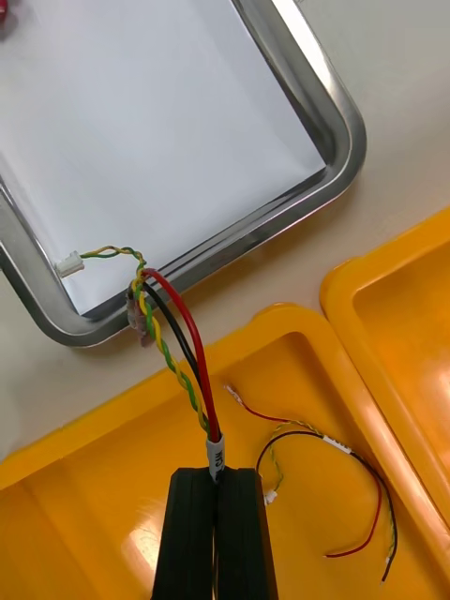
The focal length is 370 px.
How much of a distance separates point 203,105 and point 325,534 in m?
0.339

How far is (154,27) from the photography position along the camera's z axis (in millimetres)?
257

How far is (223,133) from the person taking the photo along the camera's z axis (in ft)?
0.854

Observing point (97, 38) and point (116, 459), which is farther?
point (116, 459)

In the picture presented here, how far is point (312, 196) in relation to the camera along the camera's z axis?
0.233m

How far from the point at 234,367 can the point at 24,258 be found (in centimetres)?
17.6

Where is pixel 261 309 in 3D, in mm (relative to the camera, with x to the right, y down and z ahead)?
(33, 8, 275)

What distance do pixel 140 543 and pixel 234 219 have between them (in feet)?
0.919

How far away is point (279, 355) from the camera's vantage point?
0.907 feet

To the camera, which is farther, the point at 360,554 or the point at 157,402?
the point at 360,554

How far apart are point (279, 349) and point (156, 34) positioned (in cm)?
24.2

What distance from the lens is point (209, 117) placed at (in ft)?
0.854

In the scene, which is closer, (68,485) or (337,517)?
(337,517)

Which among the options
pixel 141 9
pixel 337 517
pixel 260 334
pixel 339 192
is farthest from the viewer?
pixel 337 517

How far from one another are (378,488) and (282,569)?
10.4cm

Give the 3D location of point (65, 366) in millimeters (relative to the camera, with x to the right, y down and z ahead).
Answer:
(-125, 55, 303)

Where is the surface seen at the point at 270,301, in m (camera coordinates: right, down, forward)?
(0.039, 0.001, 0.274)

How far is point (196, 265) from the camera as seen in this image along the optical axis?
0.248 metres

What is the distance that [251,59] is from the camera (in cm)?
25.2

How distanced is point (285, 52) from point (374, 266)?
0.511ft

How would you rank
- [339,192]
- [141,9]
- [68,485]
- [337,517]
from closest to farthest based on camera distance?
[339,192] < [141,9] < [337,517] < [68,485]

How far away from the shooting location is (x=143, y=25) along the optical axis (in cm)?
25.7

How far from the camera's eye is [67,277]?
11.25 inches
